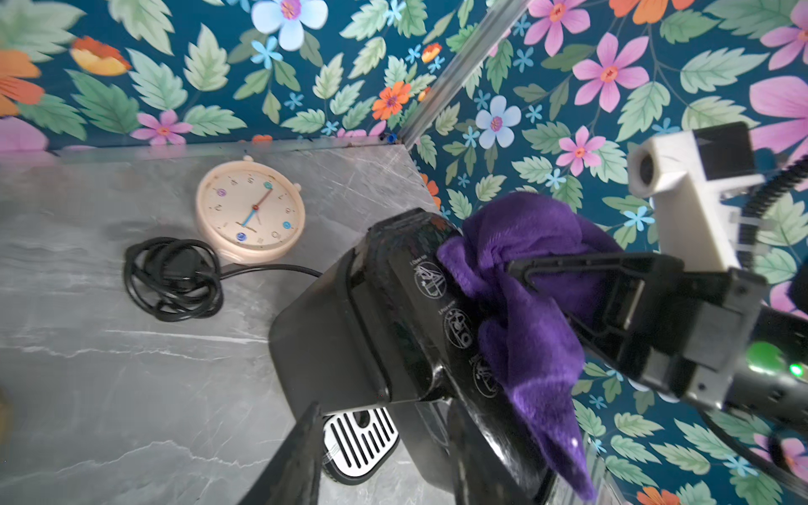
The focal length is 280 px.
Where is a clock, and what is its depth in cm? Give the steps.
Pixel: (251, 211)
Opposite edges: (224, 258), (271, 168)
Apparent span = sqrt((271 - 224)^2 + (258 - 168)^2) = 102 px
Physical span ≈ 13.1 cm
Distance = focal length * physical span / apparent span = 280 * 13.1 / 102 = 36.0 cm
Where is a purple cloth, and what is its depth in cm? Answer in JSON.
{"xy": [531, 349], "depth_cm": 15.2}
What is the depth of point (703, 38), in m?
0.350
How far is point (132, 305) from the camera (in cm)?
28.1
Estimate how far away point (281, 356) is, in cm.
31.6
